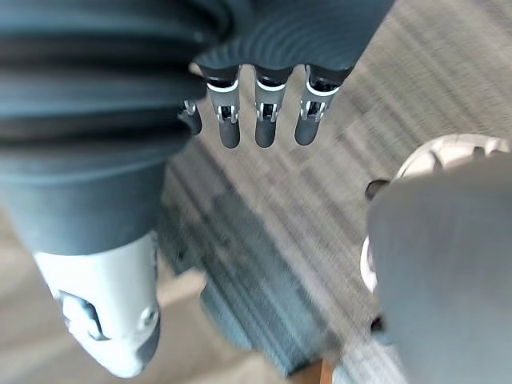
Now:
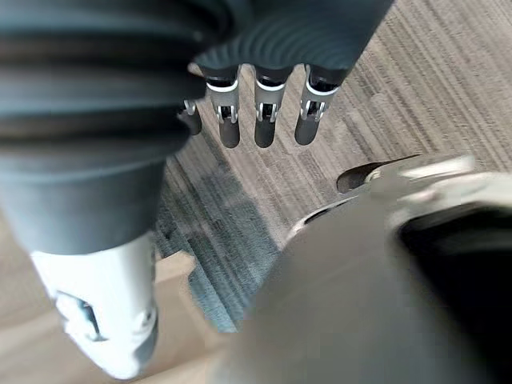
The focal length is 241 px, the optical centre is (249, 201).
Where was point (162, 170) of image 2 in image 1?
on the gripper
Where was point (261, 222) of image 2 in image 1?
[269, 239]
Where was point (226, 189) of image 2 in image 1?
[233, 208]
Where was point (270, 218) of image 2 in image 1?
[277, 234]
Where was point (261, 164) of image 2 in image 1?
[266, 182]
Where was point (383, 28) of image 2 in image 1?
[373, 47]
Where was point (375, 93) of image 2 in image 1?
[370, 108]
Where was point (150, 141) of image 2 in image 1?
on the gripper
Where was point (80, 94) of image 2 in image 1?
on the gripper
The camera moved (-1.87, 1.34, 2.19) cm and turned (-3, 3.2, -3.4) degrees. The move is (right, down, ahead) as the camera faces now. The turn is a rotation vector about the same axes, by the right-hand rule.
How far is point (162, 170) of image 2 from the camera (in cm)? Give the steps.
In image 1: it moves with the camera, so can't triangulate
Estimated depth ~ 6.7 cm
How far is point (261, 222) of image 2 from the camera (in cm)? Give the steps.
In image 1: (269, 239)
Lens distortion: small
Without the rotation = (269, 239) rotated by (3, -3.2, 3.4) degrees = (254, 227)
Disparity in x = 254 - 261 = -7 px, too small to triangulate
Estimated depth ~ 62.1 cm
